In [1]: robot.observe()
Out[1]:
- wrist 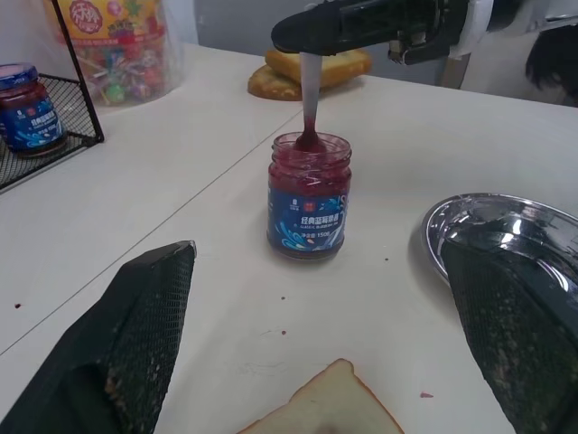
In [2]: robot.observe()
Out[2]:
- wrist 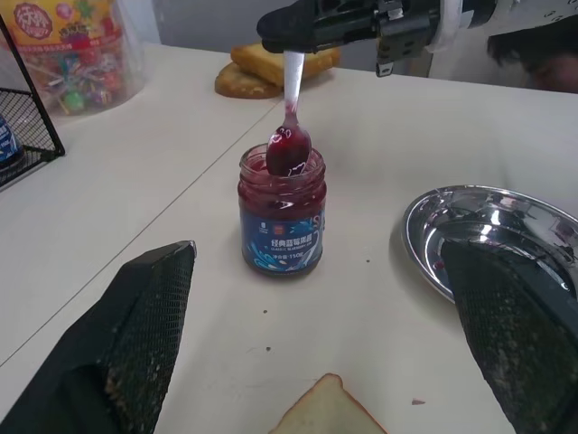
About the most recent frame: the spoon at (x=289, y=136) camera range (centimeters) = 21
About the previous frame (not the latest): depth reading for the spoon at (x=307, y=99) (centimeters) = 24
